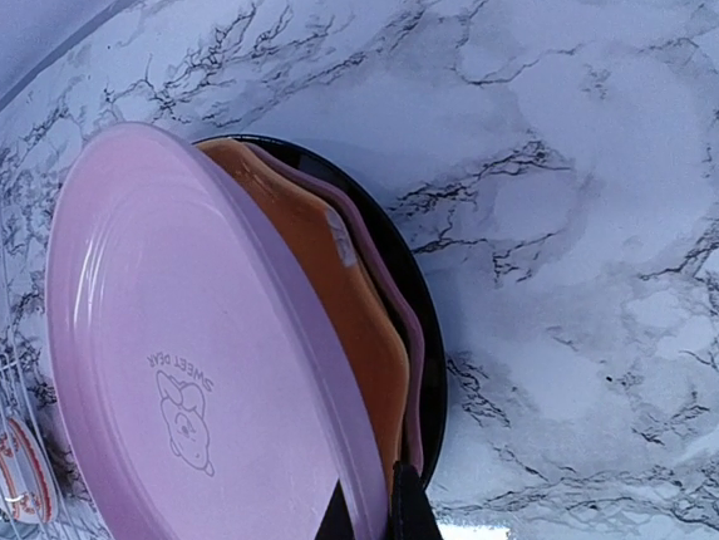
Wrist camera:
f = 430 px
Operator: Between the pink plate @ 186,362 and the yellow plate @ 348,298, which is nearer the lens?
Robot: The yellow plate.
Operator: Between the point at 676,479 and the point at 19,408, which is further from where the shot was taken?
Robot: The point at 19,408.
Operator: Quick sanity check: the point at 281,515 more than 0.2 meters out from the camera? (Y/N)
Robot: N.
